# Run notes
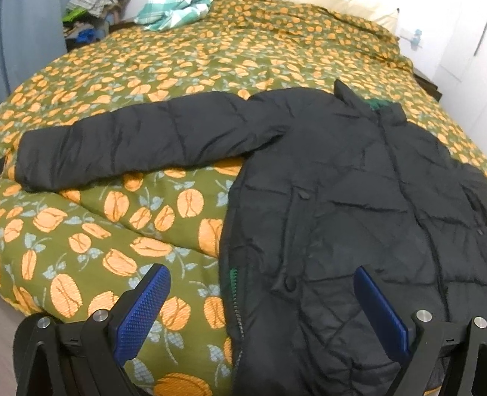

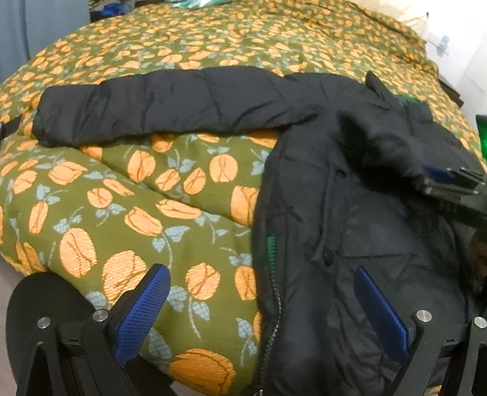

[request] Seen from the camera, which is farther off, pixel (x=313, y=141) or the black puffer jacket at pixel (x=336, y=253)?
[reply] pixel (x=313, y=141)
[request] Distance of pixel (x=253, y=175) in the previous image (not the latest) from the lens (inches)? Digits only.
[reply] 11
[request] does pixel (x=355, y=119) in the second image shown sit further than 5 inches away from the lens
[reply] Yes.
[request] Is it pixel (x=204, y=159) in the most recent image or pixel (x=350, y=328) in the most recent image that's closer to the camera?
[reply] pixel (x=350, y=328) in the most recent image
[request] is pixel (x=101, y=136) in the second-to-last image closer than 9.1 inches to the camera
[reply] No.
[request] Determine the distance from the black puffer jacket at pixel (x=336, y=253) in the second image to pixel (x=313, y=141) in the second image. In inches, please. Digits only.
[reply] 6
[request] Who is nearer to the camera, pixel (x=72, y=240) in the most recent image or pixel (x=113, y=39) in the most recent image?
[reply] pixel (x=72, y=240) in the most recent image
